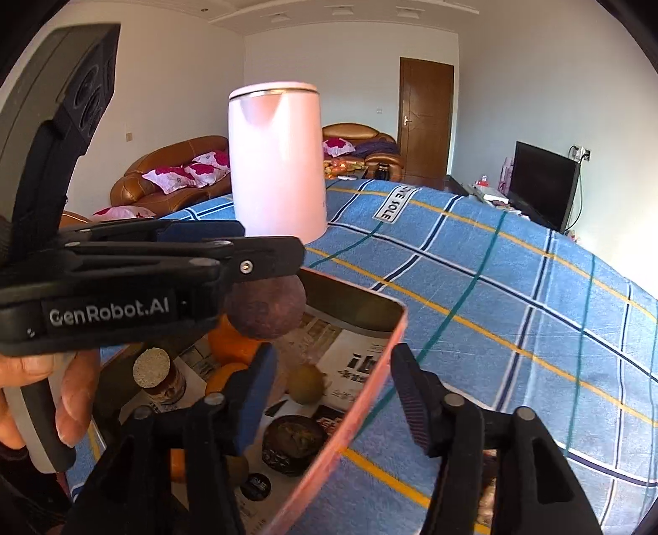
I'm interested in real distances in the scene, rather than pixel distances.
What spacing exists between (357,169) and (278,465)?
2844mm

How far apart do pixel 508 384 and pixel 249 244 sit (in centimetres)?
20.6

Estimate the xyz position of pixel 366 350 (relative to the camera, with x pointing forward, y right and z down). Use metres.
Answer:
(0.187, 0.028, 0.063)

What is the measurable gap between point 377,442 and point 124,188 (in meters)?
2.512

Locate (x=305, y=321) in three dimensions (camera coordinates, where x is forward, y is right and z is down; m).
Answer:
(0.221, -0.020, 0.046)

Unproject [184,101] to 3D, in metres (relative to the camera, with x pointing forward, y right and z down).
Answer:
(2.424, -1.855, -2.169)

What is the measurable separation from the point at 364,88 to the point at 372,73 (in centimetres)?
30.8

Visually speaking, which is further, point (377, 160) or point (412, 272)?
point (377, 160)

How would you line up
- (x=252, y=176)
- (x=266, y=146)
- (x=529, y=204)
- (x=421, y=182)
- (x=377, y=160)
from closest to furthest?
(x=266, y=146) < (x=252, y=176) < (x=529, y=204) < (x=377, y=160) < (x=421, y=182)

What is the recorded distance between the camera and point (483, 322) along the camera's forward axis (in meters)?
0.213

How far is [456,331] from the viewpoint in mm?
205

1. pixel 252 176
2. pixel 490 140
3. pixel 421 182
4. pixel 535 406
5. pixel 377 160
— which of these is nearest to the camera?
pixel 535 406

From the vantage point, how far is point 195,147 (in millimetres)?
2491

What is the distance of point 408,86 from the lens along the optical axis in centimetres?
321.1

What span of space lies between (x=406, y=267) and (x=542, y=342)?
7.03 inches

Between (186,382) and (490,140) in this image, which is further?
(490,140)

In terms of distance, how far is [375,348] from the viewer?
0.186 metres

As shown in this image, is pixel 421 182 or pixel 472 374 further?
pixel 421 182

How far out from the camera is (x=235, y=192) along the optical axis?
327 mm

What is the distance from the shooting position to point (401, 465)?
0.378ft

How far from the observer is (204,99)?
9.043 ft

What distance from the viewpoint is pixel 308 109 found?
26.7 centimetres

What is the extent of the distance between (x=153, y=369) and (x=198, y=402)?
10.7 cm
